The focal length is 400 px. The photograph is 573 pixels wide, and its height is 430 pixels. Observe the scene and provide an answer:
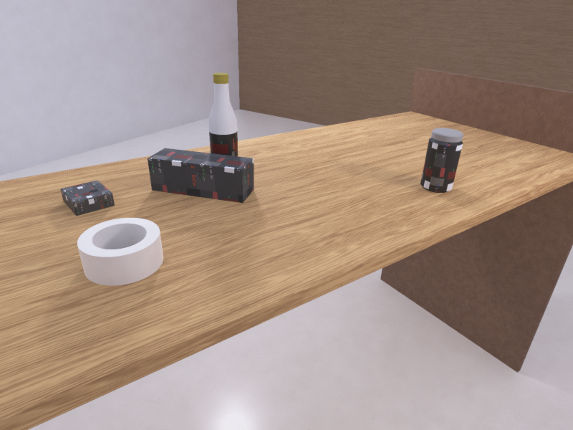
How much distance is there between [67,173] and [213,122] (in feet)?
1.23

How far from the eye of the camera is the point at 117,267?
55.3 cm

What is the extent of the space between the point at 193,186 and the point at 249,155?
0.915 feet

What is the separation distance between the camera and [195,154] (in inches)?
33.34

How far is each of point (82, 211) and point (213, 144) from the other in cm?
28.5

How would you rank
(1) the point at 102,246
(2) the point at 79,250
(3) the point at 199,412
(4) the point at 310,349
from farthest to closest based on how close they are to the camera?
(4) the point at 310,349 > (3) the point at 199,412 > (1) the point at 102,246 > (2) the point at 79,250

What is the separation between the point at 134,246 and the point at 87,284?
8.4 centimetres

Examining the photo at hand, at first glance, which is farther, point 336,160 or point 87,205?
point 336,160

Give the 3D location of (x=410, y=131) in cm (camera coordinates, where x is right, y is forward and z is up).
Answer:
(41.0, 132.5, 27.6)

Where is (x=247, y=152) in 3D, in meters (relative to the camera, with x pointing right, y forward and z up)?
(-0.106, 1.091, 0.170)

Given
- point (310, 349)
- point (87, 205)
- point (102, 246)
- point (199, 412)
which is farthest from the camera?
point (310, 349)

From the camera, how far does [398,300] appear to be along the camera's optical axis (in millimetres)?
1836

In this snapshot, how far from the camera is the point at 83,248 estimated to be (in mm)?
560

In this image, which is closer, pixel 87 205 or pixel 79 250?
pixel 79 250

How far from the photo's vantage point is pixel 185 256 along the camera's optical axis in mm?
634

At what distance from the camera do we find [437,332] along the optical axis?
1659 mm

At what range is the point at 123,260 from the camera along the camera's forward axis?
55.1cm

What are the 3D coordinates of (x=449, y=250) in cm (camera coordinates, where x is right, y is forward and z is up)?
(65.0, 160.1, -14.2)

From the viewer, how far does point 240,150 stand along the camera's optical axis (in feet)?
3.63

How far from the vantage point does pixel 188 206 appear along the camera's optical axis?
2.600 feet

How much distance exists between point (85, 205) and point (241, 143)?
0.51m

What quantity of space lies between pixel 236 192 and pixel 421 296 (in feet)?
4.17
